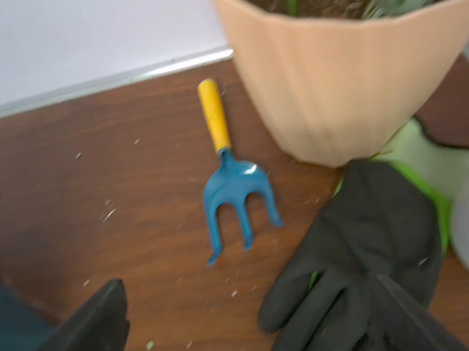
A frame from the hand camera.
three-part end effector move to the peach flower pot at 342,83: Right: 6.6 cm, up: 4.1 cm, forward: 10.0 cm
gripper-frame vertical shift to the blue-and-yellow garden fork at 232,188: Down: 8.7 cm
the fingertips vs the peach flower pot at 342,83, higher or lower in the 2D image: Lower
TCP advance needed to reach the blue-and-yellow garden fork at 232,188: 17.5 cm
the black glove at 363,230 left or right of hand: Right
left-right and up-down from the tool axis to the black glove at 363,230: Right: 11.1 cm, down: 8.1 cm
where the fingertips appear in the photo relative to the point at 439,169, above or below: Below
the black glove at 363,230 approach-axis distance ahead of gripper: 11.3 cm
